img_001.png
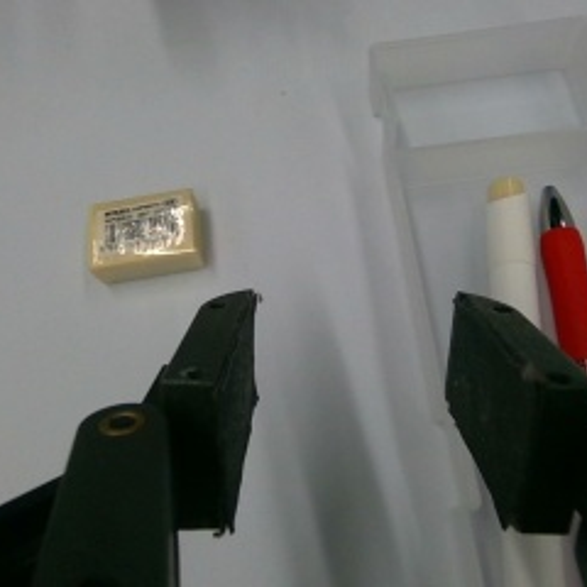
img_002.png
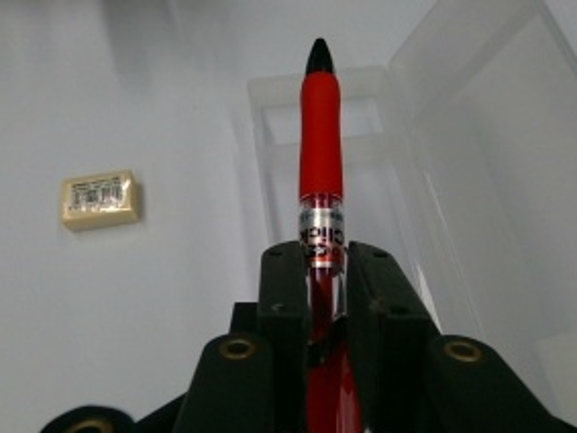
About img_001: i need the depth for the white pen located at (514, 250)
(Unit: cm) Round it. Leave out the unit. 15
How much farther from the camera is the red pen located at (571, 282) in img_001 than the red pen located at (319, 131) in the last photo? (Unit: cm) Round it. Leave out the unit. 5
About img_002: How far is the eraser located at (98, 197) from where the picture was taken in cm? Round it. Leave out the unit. 20
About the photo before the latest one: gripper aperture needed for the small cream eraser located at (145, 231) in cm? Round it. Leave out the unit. 3
